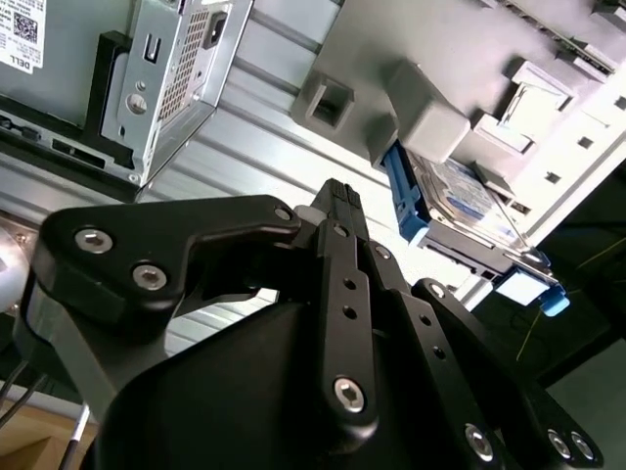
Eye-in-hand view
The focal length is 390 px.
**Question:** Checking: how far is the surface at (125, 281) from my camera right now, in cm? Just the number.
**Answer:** 6.8

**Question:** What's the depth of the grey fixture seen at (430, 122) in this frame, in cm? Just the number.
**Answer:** 20.3

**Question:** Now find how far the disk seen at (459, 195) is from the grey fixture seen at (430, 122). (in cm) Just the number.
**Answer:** 9.0

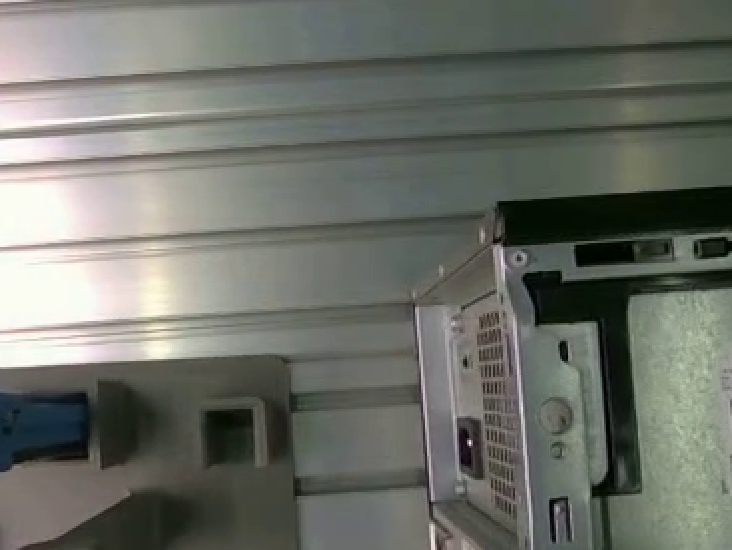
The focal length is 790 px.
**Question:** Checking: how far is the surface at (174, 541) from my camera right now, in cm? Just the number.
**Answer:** 35.0

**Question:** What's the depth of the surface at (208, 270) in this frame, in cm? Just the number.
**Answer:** 37.5

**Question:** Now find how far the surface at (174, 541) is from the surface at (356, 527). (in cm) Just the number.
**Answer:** 8.5

